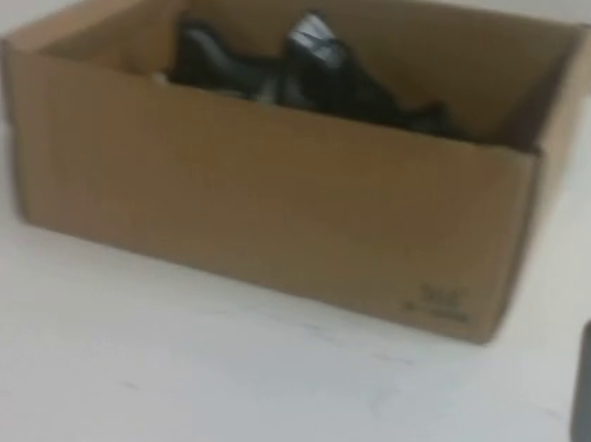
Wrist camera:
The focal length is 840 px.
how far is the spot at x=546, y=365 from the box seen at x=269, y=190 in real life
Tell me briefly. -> approx 17cm
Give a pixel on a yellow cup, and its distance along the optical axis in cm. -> I don't see a yellow cup.
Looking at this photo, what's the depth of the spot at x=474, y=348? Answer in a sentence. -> It's about 46cm away.
